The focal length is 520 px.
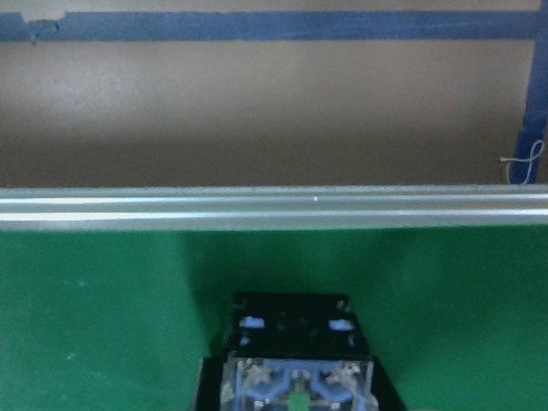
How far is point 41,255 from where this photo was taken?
0.138m

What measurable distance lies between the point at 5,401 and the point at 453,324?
0.136 m

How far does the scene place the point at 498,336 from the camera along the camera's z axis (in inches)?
6.00

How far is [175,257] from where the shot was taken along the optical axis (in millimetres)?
140

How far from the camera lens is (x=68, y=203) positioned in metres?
0.142

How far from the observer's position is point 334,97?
7.69 inches

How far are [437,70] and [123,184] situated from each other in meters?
0.127

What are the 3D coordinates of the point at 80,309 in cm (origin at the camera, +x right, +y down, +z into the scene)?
(-5.5, 2.9, 14.5)

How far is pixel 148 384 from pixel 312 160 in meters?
0.101

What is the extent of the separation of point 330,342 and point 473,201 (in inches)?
2.23

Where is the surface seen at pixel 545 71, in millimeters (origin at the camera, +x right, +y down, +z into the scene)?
(100, -49, 195)

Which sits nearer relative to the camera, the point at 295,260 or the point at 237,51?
the point at 295,260

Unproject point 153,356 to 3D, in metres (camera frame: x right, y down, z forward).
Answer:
(-0.035, 0.045, 0.151)

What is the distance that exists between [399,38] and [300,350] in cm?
12.1

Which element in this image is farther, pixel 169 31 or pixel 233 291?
pixel 169 31

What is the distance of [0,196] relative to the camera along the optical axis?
14.8 cm

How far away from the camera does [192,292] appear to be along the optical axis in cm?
14.4

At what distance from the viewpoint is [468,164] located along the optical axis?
0.207m

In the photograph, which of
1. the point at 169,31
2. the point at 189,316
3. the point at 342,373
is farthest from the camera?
the point at 169,31

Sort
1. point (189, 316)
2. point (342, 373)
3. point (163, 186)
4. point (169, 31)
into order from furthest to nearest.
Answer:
point (163, 186), point (169, 31), point (189, 316), point (342, 373)

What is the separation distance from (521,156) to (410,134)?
0.148 feet

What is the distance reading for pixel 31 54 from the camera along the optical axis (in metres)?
0.185

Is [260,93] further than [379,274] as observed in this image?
Yes
